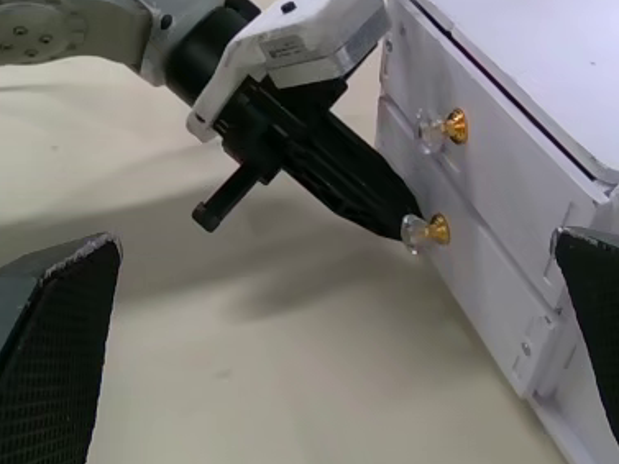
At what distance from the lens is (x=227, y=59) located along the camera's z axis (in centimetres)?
25.0

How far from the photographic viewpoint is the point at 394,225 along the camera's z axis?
29.1cm

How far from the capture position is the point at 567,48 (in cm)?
23.6

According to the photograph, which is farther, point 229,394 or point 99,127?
point 99,127

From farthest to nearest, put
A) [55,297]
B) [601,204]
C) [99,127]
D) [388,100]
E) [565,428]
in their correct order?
[99,127] → [388,100] → [565,428] → [601,204] → [55,297]

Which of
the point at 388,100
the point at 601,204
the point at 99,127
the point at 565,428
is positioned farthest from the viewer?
the point at 99,127

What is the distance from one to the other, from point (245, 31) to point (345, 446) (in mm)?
164

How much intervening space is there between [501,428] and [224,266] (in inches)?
5.60

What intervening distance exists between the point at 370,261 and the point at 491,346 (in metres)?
0.073

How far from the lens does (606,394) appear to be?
0.304 feet

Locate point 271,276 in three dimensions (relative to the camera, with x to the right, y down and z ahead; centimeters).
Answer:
(-1.8, 2.1, 31.0)

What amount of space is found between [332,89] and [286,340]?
0.110 m

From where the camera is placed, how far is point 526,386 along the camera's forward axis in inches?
10.01

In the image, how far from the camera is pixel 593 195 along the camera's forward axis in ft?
0.614

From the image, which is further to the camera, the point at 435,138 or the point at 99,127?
the point at 99,127

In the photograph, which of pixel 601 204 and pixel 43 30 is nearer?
pixel 601 204

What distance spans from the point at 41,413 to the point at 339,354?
216 mm

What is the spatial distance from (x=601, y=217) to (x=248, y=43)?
137 mm

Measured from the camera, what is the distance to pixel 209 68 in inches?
10.64

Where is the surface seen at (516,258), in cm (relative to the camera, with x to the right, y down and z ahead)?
(7.3, 0.9, 23.2)

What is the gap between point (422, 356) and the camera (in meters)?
0.282

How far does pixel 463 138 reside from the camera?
0.812 feet

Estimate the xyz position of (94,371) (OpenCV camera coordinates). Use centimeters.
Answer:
(-3.0, 1.9, 8.9)
